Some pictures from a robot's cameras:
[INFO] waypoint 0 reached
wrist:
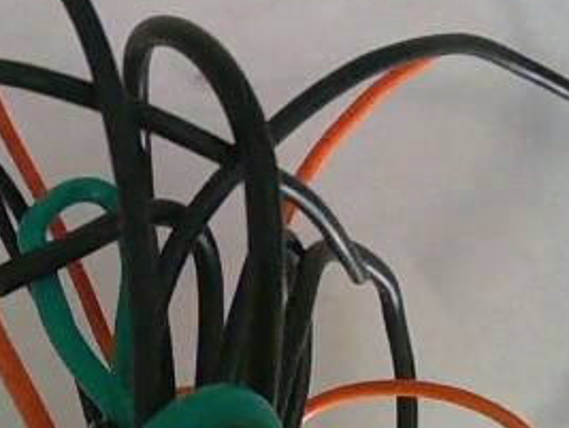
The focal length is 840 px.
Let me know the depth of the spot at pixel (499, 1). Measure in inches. 5.3 inches from the camera.
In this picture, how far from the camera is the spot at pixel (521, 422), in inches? 5.5 inches from the camera.
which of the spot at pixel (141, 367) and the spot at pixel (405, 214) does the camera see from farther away The spot at pixel (405, 214), it's more distant.
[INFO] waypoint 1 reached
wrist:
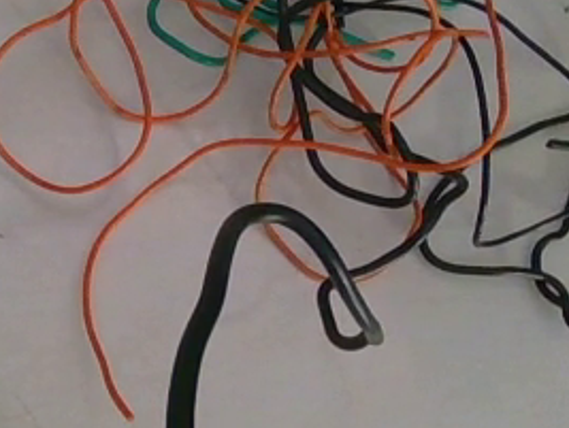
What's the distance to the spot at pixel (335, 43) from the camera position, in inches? About 10.2 inches.
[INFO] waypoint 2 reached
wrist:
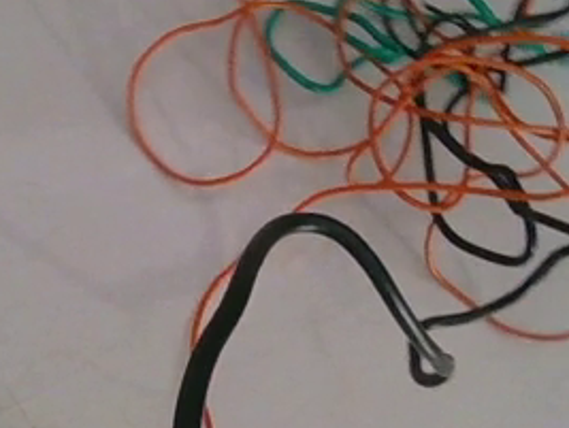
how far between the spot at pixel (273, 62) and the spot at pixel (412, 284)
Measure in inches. About 3.0 inches.
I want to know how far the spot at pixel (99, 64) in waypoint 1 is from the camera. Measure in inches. Around 9.2 inches.
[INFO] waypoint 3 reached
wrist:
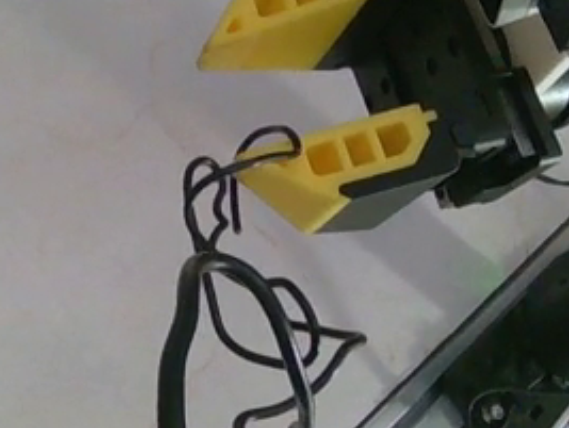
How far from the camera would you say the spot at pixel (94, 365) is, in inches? Close to 16.4 inches.
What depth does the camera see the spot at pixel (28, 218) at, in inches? That's 17.1 inches.
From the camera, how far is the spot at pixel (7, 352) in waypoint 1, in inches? The depth is 8.2 inches.
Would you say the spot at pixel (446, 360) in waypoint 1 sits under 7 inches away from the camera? no
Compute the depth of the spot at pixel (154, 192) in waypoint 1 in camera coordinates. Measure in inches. About 9.1 inches.
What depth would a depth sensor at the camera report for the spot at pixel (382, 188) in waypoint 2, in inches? I'd say 10.0 inches.
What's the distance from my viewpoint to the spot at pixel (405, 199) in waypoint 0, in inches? 5.2 inches.
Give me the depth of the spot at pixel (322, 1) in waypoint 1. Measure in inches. Looks like 10.1 inches.
